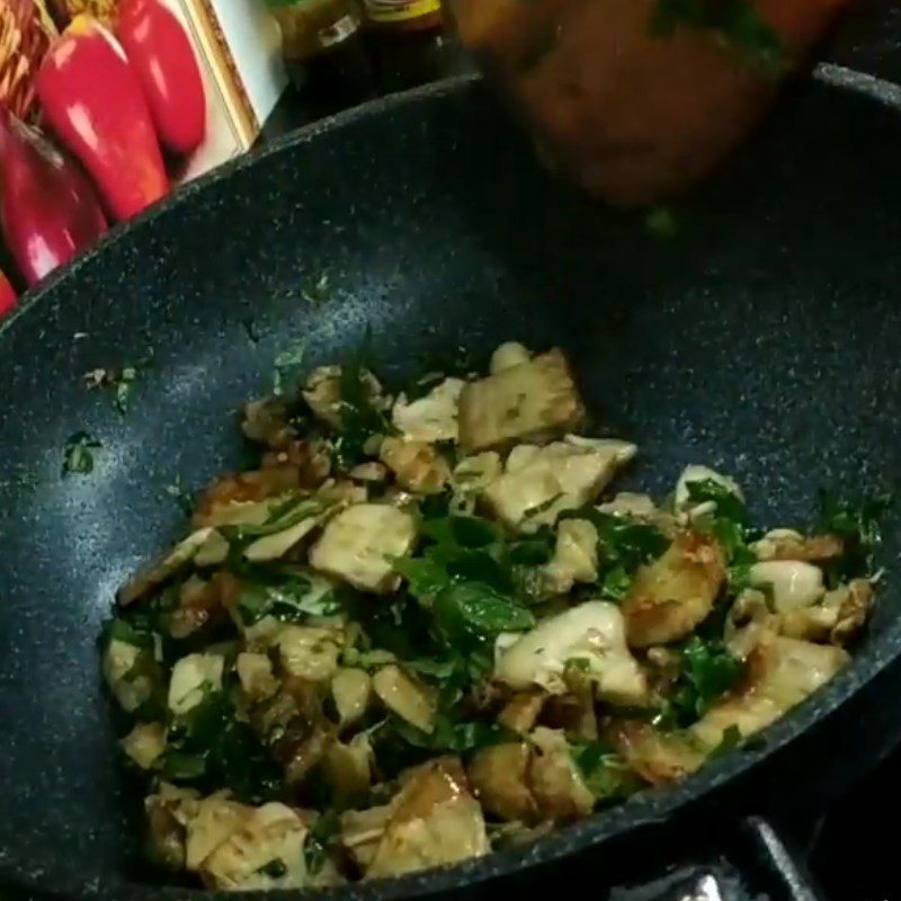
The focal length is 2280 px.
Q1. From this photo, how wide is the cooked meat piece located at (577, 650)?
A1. Approx. 0.022 meters.

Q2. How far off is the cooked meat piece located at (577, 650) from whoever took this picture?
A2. Approx. 0.568 meters.

